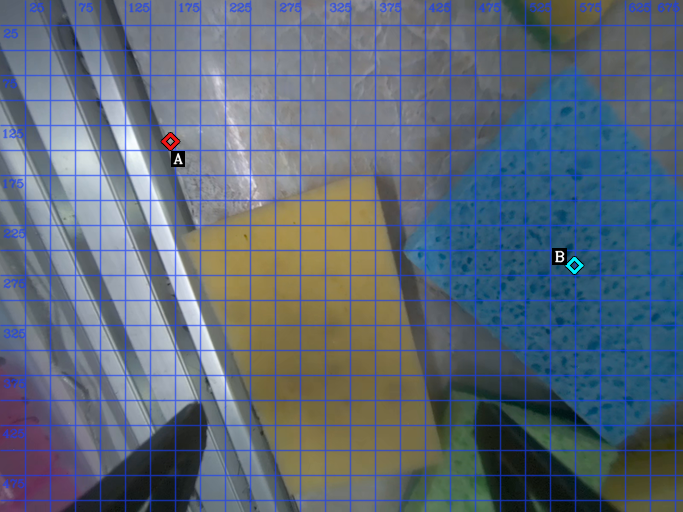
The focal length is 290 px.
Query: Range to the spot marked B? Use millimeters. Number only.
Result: 108
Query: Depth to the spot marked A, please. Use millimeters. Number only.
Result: 116
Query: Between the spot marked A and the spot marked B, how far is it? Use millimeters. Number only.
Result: 164
